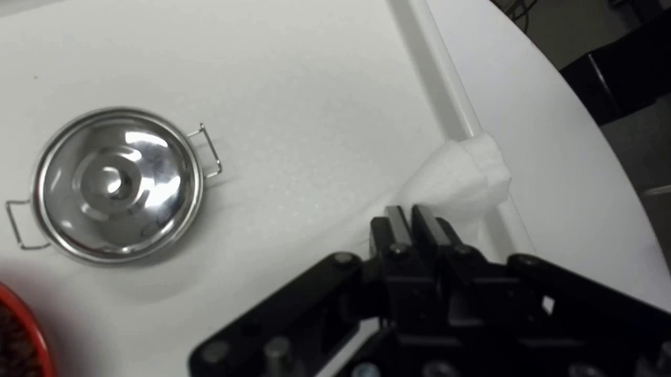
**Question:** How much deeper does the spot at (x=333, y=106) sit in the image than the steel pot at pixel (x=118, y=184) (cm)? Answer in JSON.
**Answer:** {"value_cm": 4.7}

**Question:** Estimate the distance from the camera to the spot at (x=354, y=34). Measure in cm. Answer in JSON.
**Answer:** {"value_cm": 31.1}

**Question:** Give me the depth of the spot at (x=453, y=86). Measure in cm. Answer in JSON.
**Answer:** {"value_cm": 28.3}

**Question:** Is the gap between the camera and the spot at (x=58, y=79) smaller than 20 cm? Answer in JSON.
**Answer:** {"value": false}

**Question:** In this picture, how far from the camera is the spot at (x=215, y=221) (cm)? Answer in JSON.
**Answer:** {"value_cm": 27.8}

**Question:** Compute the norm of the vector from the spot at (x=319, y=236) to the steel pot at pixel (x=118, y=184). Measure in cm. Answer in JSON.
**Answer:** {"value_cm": 13.9}

